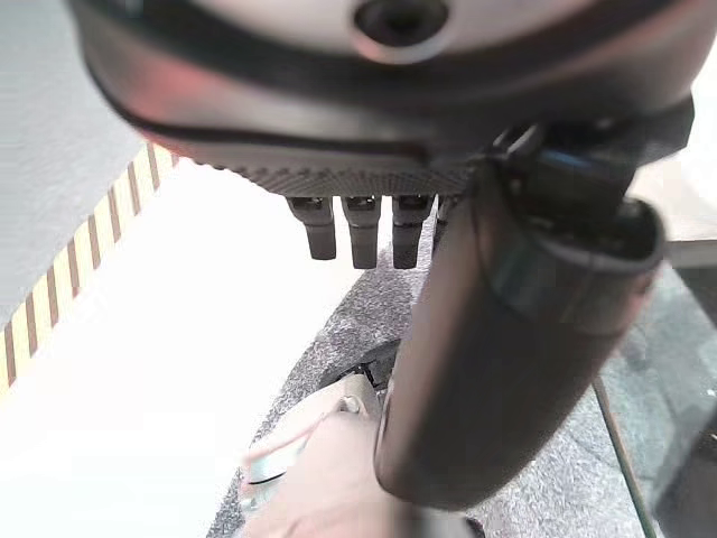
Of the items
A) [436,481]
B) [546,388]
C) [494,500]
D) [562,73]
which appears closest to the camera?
[562,73]

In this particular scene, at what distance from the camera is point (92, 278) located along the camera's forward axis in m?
0.62

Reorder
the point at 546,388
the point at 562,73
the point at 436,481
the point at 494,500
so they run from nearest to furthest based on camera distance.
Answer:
the point at 562,73, the point at 546,388, the point at 436,481, the point at 494,500

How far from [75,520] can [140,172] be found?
0.61 meters

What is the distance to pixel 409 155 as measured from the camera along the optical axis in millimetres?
61

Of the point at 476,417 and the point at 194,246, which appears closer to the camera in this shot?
the point at 476,417

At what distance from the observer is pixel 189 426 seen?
1.869 feet

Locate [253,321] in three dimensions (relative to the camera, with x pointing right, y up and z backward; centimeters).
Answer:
(-21.7, -6.8, -60.5)

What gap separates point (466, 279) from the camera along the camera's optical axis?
0.07 metres

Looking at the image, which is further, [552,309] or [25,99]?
[25,99]

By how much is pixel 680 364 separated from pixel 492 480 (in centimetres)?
75.8

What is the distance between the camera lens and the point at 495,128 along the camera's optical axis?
0.06m

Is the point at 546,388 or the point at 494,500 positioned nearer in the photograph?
the point at 546,388

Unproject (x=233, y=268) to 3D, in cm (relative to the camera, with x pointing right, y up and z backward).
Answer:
(-26.0, 2.7, -62.1)

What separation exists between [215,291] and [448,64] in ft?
2.10

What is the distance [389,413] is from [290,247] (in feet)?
1.81

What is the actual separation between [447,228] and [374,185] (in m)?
0.02

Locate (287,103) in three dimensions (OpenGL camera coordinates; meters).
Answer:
(-0.014, 0.029, -0.054)

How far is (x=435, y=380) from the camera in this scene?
0.284 ft

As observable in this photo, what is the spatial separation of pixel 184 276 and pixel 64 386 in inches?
10.69

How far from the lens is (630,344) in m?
0.63

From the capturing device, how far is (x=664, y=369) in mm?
624

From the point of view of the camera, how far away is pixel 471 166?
0.07m
